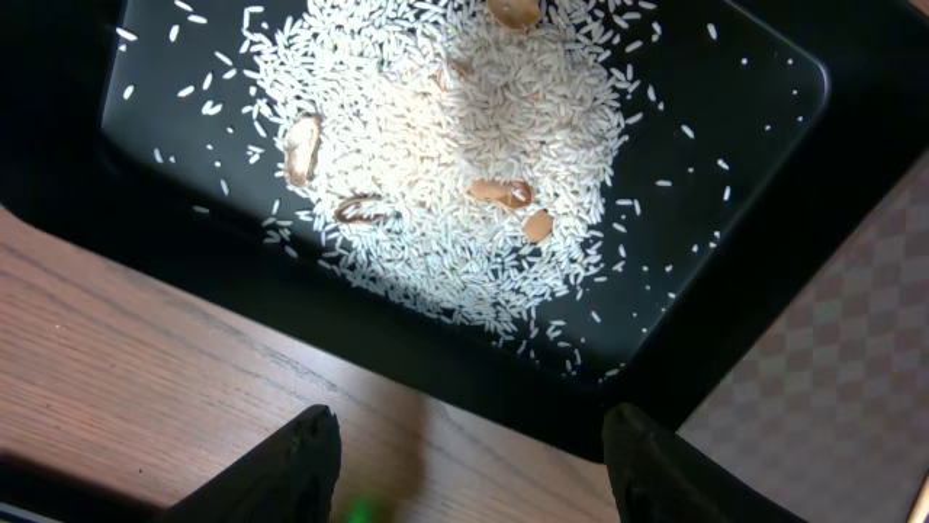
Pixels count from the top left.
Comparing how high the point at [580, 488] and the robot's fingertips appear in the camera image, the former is lower.
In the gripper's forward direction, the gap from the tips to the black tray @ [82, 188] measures 101 millimeters.
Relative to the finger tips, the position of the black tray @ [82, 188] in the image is higher.
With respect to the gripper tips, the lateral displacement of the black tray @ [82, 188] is 147 millimeters left.
